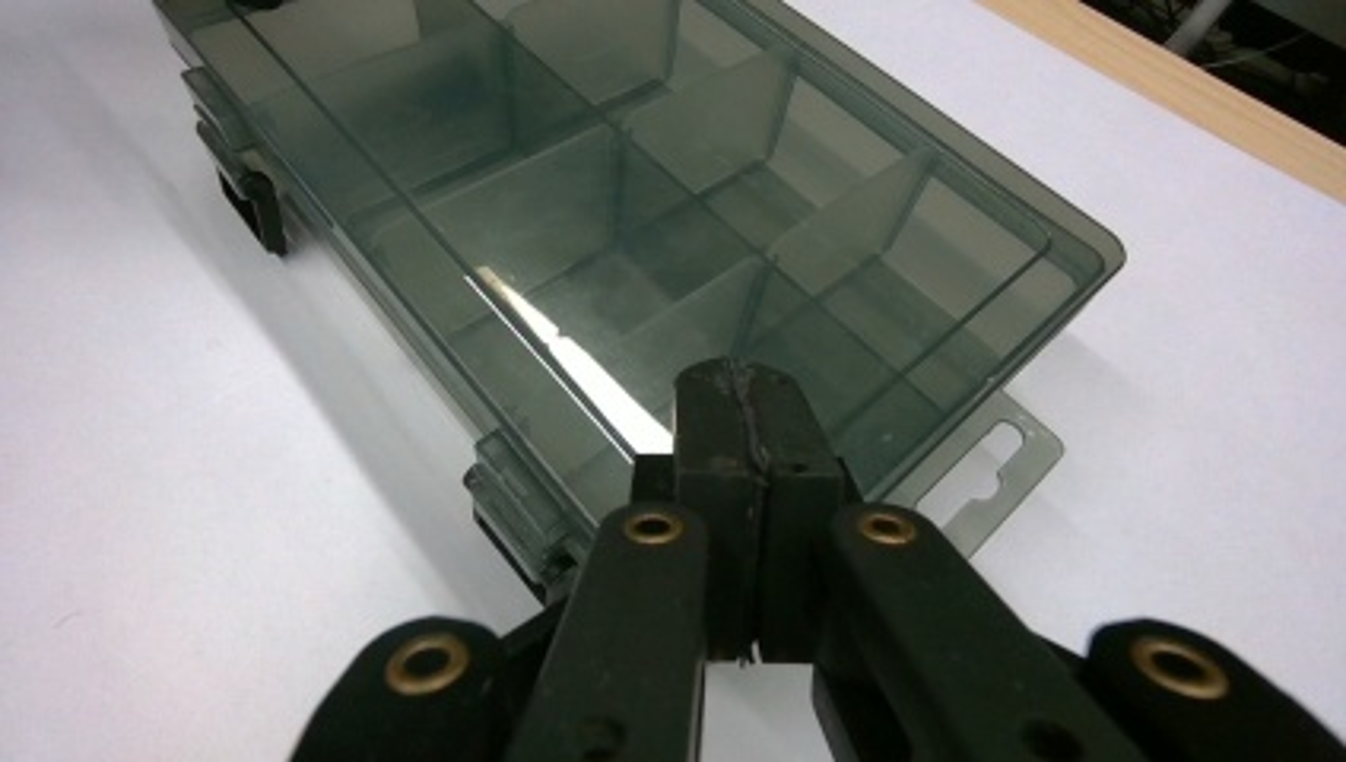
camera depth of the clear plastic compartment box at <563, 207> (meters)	0.165
